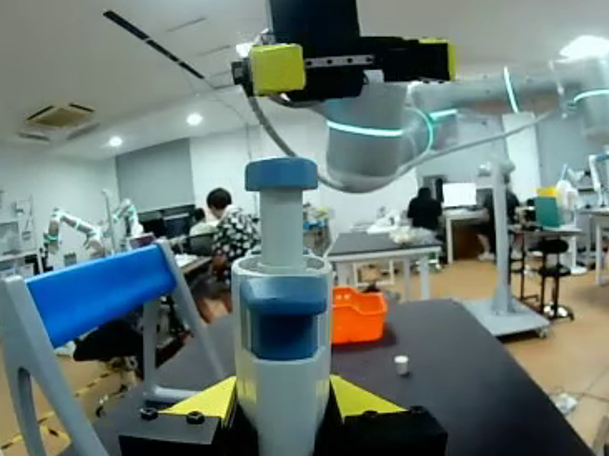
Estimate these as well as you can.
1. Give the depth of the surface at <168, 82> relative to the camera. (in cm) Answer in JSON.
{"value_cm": 346.0}
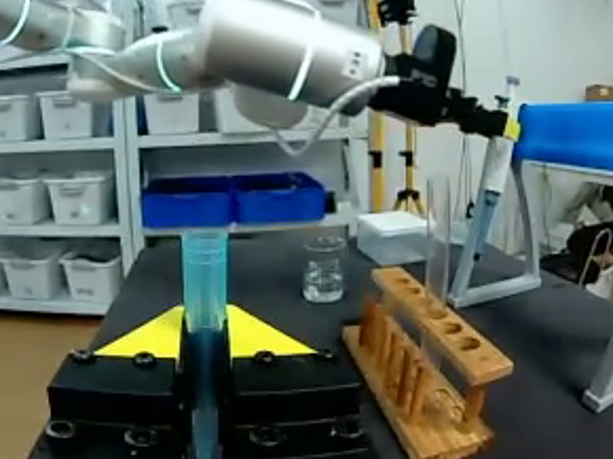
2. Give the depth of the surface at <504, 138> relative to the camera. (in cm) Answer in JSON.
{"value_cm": 50.8}
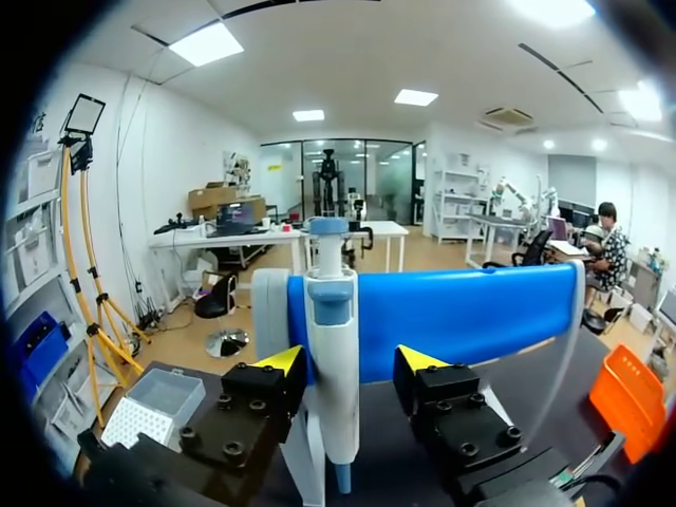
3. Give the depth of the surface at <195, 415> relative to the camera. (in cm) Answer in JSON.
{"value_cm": 24.0}
